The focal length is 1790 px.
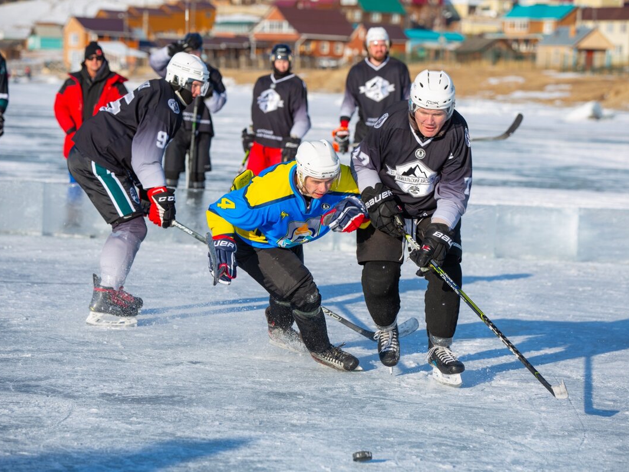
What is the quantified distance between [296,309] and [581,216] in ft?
18.2

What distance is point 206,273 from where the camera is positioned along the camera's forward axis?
35.9ft

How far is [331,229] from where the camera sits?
712 centimetres

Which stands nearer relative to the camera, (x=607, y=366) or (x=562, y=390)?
(x=562, y=390)

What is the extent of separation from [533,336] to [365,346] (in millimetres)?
1006

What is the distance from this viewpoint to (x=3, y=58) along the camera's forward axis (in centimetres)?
1368

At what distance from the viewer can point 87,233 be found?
1293cm

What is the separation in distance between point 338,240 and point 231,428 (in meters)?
7.06

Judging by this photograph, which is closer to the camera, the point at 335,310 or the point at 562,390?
the point at 562,390

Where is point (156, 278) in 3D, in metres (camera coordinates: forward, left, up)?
(10.52, 0.93, -0.25)

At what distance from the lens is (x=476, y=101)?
51.9 m

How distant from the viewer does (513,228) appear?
41.2 ft

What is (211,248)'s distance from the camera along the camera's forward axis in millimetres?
7117

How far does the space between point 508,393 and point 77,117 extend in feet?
23.2

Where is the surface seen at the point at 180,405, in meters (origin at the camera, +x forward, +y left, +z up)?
(6.08, 0.45, -0.57)

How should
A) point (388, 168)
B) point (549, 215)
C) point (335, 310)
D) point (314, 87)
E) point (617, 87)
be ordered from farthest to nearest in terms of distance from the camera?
point (314, 87) → point (617, 87) → point (549, 215) → point (335, 310) → point (388, 168)

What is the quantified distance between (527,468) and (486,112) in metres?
38.9

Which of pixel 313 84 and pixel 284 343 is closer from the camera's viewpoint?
pixel 284 343

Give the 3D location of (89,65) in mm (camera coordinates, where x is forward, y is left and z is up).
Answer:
(12886, 1619, 1227)

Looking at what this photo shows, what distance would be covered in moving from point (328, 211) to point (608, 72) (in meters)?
68.0

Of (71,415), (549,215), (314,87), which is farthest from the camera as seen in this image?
(314,87)

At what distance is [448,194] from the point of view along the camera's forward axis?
23.3 ft

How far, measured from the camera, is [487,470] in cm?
519
